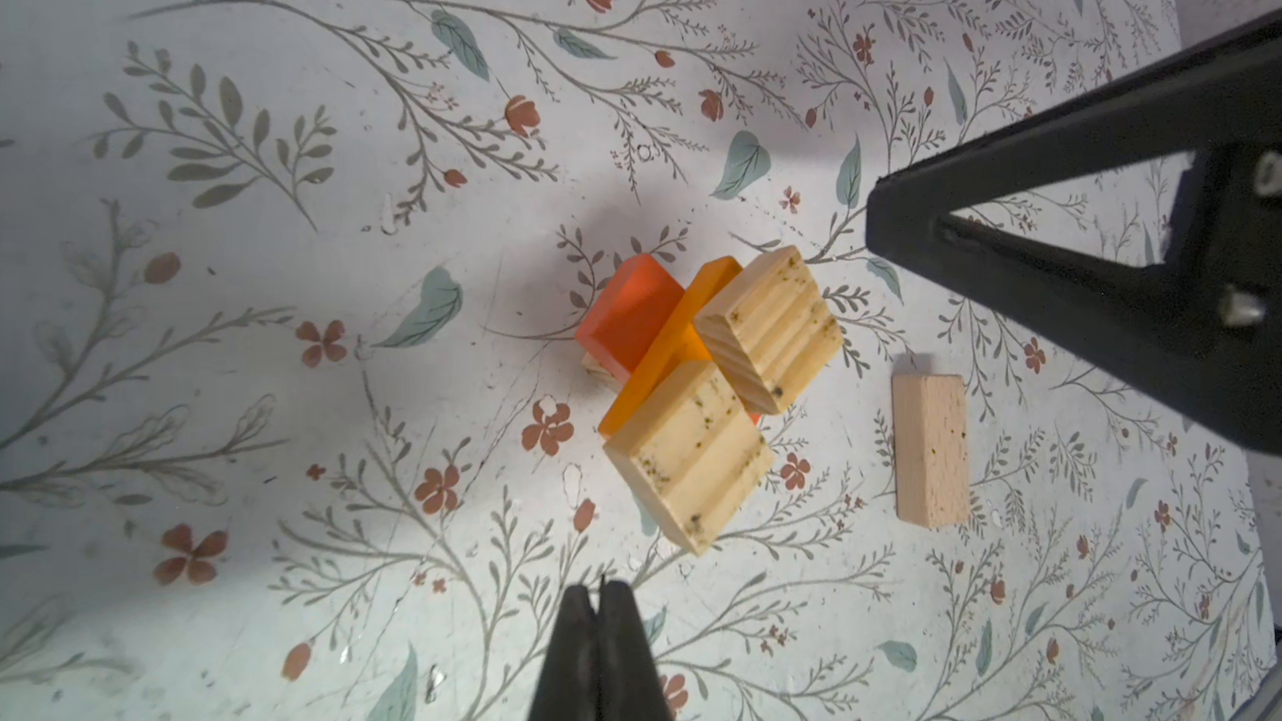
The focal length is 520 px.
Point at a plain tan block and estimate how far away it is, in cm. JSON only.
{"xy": [931, 447], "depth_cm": 22.1}
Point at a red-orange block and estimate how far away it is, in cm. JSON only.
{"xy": [630, 316], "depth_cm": 14.7}
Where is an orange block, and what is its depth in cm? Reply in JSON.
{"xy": [667, 346], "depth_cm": 13.8}
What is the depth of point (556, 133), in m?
0.174
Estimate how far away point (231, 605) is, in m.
0.128
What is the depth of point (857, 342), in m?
0.227
